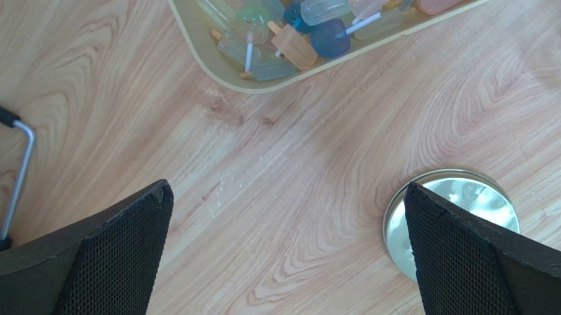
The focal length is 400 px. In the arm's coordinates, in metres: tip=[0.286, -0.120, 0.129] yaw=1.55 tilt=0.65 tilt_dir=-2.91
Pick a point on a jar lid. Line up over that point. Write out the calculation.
Jar lid: pixel (465, 195)
Going straight down, the gripper lands at: (324, 122)
Offset right in the picture ≈ 0.091 m
Offset up in the picture ≈ -0.040 m
Picture right, in the arm's axes = (cos(yaw), sin(yaw)) = (cos(1.55), sin(1.55)) = (0.021, 1.000)
Picture up, in the arm's axes = (-sin(yaw), cos(yaw)) = (-1.000, 0.021)
Move = offset right · picture right + offset up · picture up = 0.091 · (0.021, 1.000) + (-0.040) · (-1.000, 0.021) = (0.042, 0.090) m
Target = tip + move = (0.286, -0.120) + (0.042, 0.090) = (0.328, -0.030) m
Length of the move = √(0.042² + 0.090²) = 0.099 m
Lined up before the move (within 0.02 m)? 0.099 ≥ 0.02, so no
